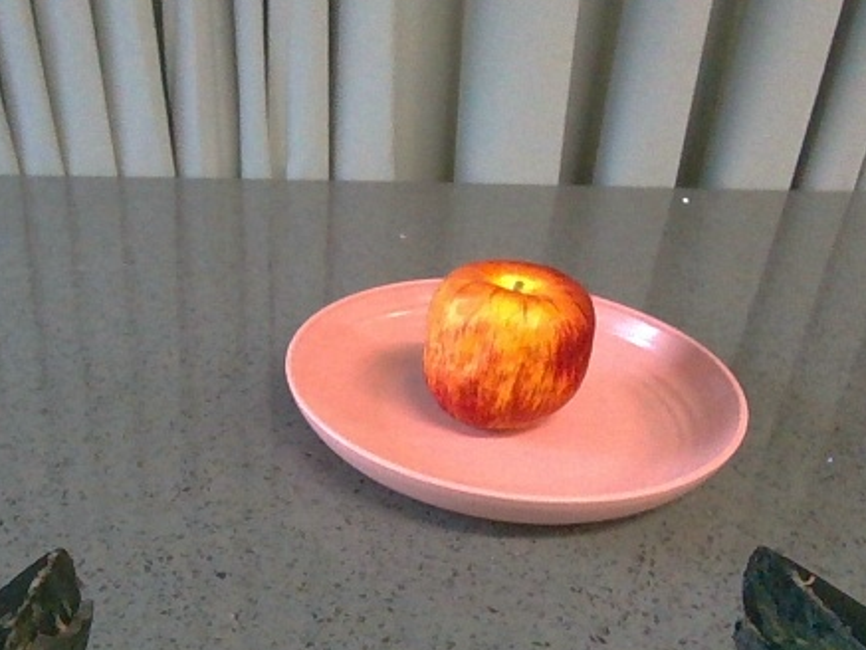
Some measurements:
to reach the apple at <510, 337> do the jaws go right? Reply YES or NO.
YES
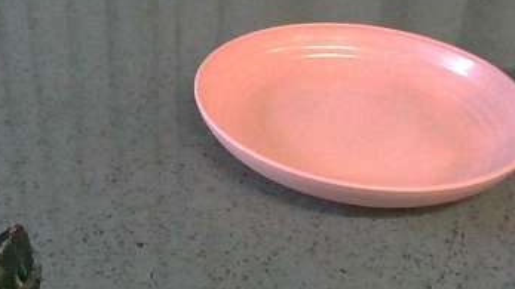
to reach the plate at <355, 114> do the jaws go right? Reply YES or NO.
YES
